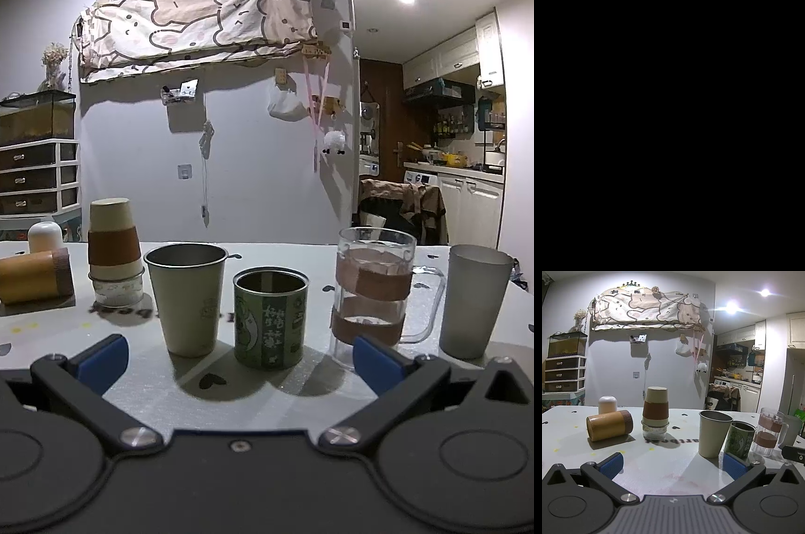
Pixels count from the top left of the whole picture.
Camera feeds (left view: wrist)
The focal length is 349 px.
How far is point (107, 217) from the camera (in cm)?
42.6
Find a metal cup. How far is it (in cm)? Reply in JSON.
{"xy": [187, 298], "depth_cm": 31.5}
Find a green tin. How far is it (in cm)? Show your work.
Pixel: (270, 319)
Opposite edges: (234, 318), (306, 318)
Size in the image = 306 − 234 = 72 px
Physical size ≈ 6.6 cm
Depth = focal length × physical size / size in the image = 349 × 6.6 / 72 = 32.0 cm
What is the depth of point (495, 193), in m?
1.66
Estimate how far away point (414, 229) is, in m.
1.36
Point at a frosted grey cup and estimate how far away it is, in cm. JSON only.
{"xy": [475, 301], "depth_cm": 28.7}
